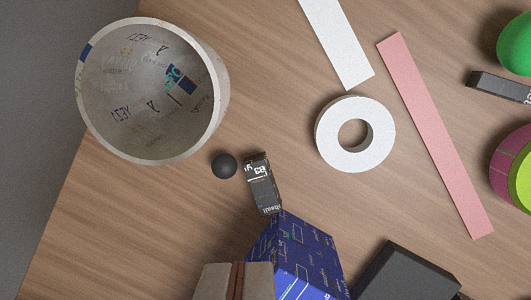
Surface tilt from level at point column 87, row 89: 90 deg
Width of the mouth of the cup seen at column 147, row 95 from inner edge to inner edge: 8 cm
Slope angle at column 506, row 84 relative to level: 0 deg
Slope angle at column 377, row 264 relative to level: 90 deg
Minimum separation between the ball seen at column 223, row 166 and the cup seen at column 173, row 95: 3 cm
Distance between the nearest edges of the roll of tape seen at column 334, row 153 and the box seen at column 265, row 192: 5 cm
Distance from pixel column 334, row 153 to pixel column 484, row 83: 14 cm
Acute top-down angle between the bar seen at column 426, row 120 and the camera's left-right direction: 59 deg
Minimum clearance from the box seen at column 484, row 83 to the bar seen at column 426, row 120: 3 cm
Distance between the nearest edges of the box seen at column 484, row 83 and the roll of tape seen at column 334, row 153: 7 cm
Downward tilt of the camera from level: 74 deg
